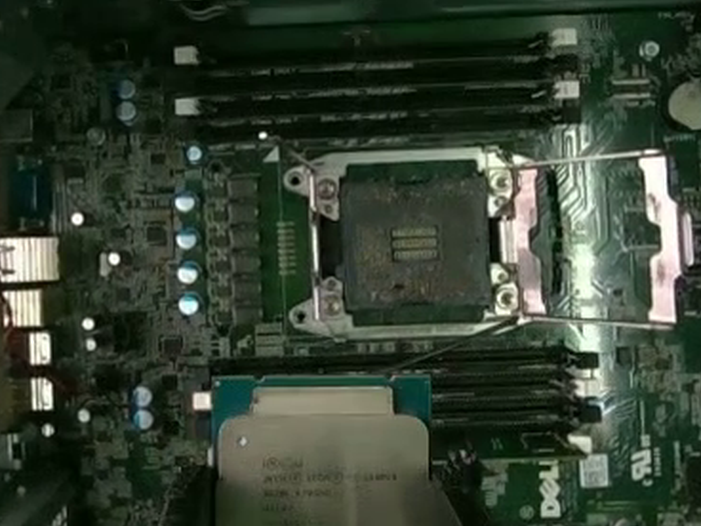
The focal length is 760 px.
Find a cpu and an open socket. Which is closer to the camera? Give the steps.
Cpu: pixel (320, 507), depth ≈ 15.1 cm
Open socket: pixel (408, 237), depth ≈ 30.6 cm
Comparison: 15.1 < 30.6
Closer: cpu
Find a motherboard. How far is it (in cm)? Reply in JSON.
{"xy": [147, 305], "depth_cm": 31.2}
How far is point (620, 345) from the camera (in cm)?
30.5
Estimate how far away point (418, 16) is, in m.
0.31
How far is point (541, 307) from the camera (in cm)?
29.5
